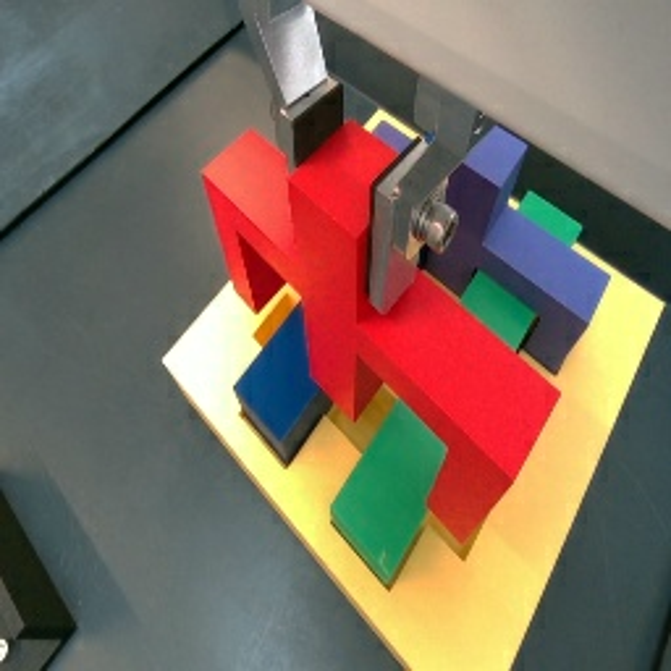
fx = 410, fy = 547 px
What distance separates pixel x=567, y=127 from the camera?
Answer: 2.5 inches
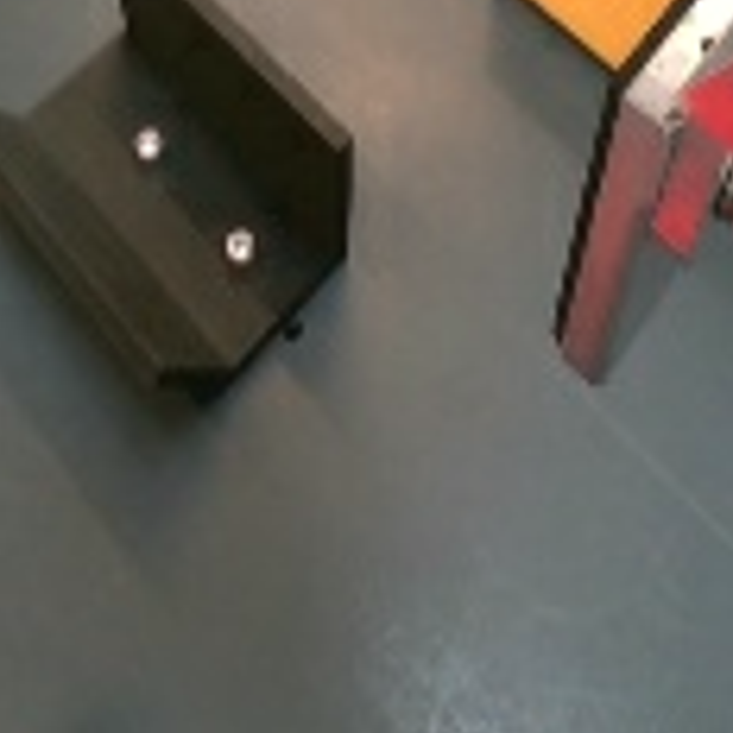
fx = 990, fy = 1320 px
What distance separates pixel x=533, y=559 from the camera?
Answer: 12.5 inches
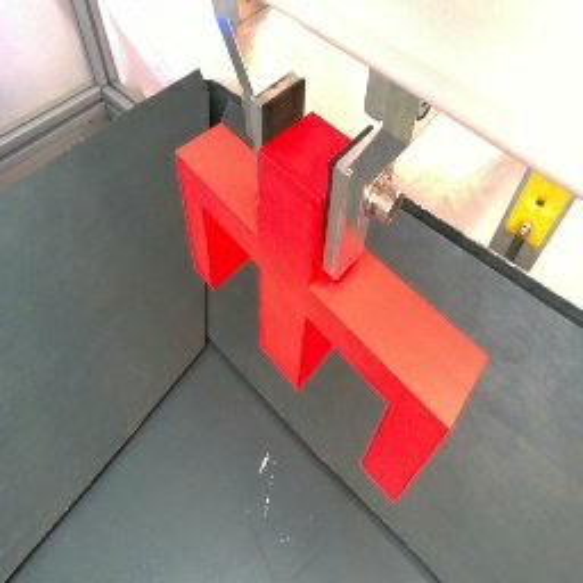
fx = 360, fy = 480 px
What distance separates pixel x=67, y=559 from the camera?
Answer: 12.6 inches
